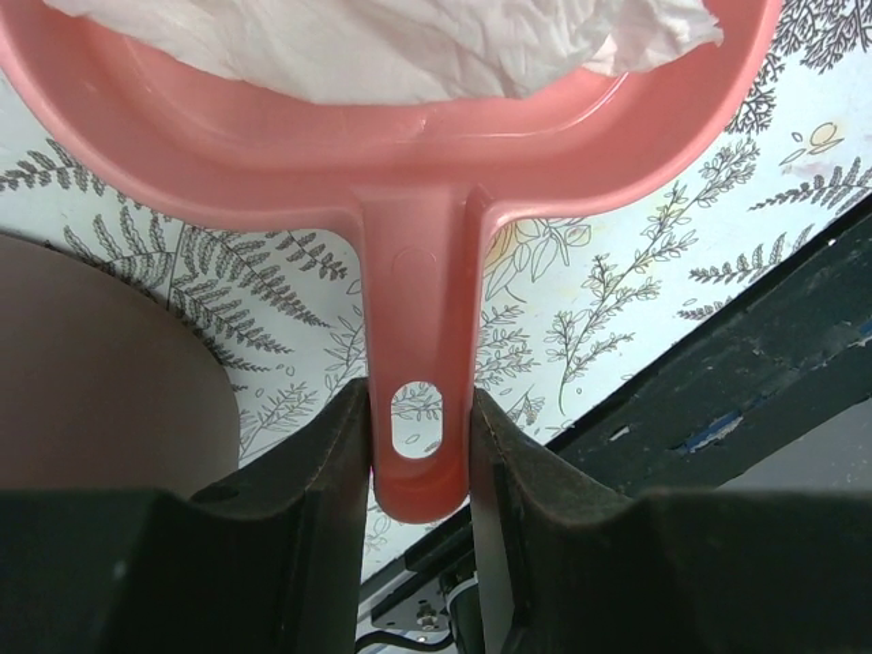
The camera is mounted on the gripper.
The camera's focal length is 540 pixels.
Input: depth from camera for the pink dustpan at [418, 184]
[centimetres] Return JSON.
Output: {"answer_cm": 11.0}
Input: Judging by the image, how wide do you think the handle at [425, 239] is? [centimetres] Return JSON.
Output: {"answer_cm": 2.4}
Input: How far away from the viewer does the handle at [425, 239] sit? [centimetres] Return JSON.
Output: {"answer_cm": 11.1}
